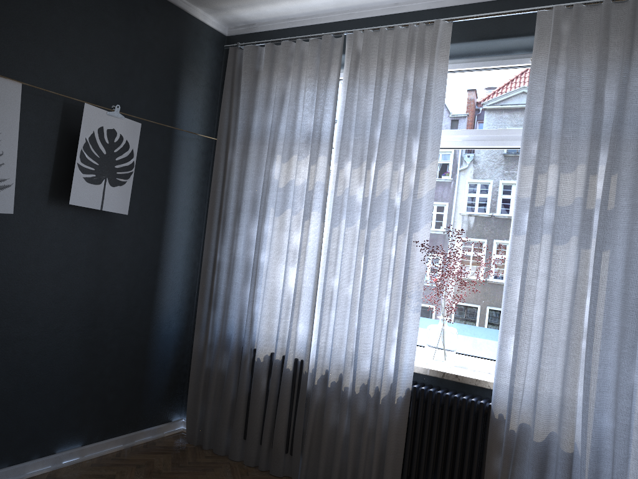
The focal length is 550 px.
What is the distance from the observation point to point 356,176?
3.26 meters

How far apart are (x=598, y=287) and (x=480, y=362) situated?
89 centimetres

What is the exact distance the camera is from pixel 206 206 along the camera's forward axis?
412cm

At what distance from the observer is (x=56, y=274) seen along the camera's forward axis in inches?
123

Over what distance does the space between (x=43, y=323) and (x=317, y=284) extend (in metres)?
1.57

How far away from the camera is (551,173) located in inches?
108

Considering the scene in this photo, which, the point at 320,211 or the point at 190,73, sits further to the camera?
the point at 190,73

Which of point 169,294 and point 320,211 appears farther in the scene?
point 169,294

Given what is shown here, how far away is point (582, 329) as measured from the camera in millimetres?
2589

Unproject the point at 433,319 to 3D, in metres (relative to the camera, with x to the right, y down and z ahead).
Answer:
(0.71, 0.43, 3.40)

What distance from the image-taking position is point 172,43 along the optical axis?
3.69 m

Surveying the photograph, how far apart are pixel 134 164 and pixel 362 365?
183 centimetres

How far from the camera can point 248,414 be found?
3584 mm

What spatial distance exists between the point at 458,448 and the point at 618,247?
1291mm

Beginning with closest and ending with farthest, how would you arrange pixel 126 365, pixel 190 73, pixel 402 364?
pixel 402 364, pixel 126 365, pixel 190 73

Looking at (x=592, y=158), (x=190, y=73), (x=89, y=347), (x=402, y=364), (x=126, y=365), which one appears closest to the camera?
(x=592, y=158)

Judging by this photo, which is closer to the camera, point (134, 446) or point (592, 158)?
point (592, 158)

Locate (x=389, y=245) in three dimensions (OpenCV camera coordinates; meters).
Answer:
(0.40, -0.02, 3.11)

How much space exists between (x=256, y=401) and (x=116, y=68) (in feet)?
7.34

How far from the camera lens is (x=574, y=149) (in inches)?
105

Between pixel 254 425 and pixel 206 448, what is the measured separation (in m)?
0.46

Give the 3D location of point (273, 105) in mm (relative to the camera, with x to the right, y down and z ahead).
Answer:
(-298, -939, 3639)

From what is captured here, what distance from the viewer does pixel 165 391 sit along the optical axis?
3936 millimetres
